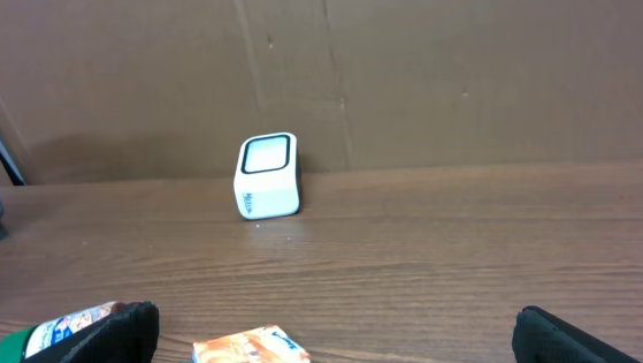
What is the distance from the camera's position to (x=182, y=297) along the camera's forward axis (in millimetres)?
410

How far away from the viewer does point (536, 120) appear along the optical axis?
0.53 m

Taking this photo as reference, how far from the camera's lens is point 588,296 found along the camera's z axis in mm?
310

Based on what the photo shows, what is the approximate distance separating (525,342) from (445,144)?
1.731 feet

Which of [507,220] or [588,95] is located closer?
[507,220]

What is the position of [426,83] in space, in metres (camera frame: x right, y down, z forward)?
(0.157, -0.146, 0.554)

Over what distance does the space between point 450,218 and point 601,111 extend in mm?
275

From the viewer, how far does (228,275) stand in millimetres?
431

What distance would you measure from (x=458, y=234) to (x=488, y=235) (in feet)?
0.11

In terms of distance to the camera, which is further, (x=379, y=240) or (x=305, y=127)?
(x=305, y=127)

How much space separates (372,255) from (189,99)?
46.1 cm

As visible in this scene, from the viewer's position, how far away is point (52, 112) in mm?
799

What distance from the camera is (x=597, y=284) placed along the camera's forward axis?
0.32 meters

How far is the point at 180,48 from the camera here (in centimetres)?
64.8

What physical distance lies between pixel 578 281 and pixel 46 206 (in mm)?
875

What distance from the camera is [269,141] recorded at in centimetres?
58.2

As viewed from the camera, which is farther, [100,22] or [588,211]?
[100,22]

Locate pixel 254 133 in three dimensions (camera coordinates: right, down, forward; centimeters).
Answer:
(-11.9, -8.6, 67.6)

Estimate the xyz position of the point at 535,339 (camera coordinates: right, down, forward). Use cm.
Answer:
(4.9, 3.6, 8.3)

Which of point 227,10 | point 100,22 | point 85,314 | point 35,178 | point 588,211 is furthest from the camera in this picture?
point 35,178

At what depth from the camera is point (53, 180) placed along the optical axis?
89.0cm

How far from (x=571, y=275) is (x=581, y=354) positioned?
331 mm

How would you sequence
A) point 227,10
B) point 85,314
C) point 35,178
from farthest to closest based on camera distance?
point 35,178, point 227,10, point 85,314
